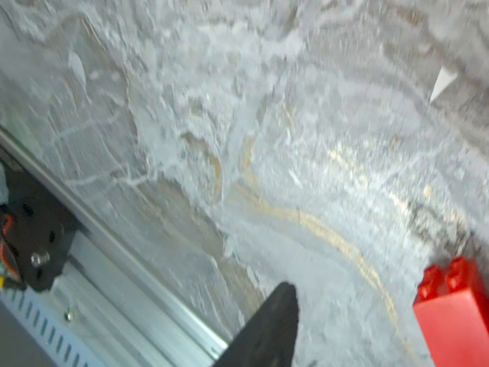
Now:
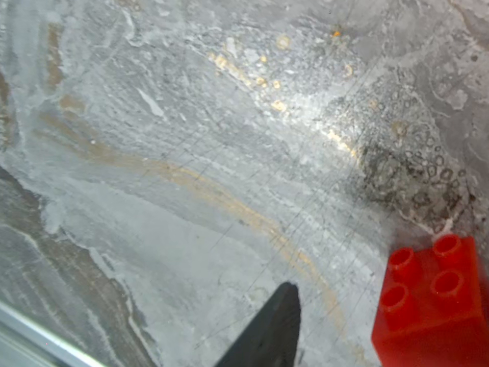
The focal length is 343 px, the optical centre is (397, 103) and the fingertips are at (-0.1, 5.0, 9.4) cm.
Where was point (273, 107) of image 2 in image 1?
[359, 179]
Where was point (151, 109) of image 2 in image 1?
[294, 181]
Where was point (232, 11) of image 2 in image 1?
[341, 129]
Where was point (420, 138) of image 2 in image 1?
[440, 196]
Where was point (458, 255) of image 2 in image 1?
[463, 265]
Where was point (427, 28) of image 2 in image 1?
[440, 136]
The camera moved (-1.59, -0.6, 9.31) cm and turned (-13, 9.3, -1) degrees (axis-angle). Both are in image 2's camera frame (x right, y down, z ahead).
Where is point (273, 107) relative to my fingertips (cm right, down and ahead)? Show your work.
In image 1: (359, 179)
Lens distortion: small
With the camera's turn undone = (359, 179) rotated by (13, -9.3, 1) degrees = (302, 100)
Shift in x = 302 − 273 = 29 px
Pixels from centre = 302 − 397 = -95 px
Depth = (focal length × move right − pixels from centre × move ahead) / shift = (343 × (-1.59) − (-95) × 9.31) / 29 = (-545.37 − (-884.45)) / 29 = 339.08 / 29 = 11.7 cm
Right of the camera = (x − centre x) × depth / focal length = (273 − 397) × 11.7 / 343 = -4.2 cm
Down from the camera = (y − centre y) × depth / focal length = (107 − 103) × 11.7 / 343 = 0.1 cm
From the fingertips = (right, down, depth) − fingertips = (-4.2, 0.1, 11.7) − (-0.1, 5.0, 9.4) = (-4.1, -4.9, 2.3) cm
Between the fingers? no
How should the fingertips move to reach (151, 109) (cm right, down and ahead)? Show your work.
In image 1: (294, 181)
Lens distortion: small
With the camera's turn undone = (294, 181) rotated by (13, -9.3, 1) degrees = (232, 102)
Shift in x = 232 − 151 = 81 px
Pixels from centre = 232 − 397 = -165 px
Depth = (focal length × move right − pixels from centre × move ahead) / shift = (343 × (-1.59) − (-165) × 9.31) / 81 = (-545.37 − (-1536.15)) / 81 = 990.78 / 81 = 12.2 cm
Right of the camera = (x − centre x) × depth / focal length = (151 − 397) × 12.2 / 343 = -8.7 cm
Down from the camera = (y − centre y) × depth / focal length = (109 − 103) × 12.2 / 343 = 0.2 cm
From the fingertips = (right, down, depth) − fingertips = (-8.7, 0.2, 12.2) − (-0.1, 5.0, 9.4) = (-8.6, -4.8, 2.8) cm
Between the fingers? no
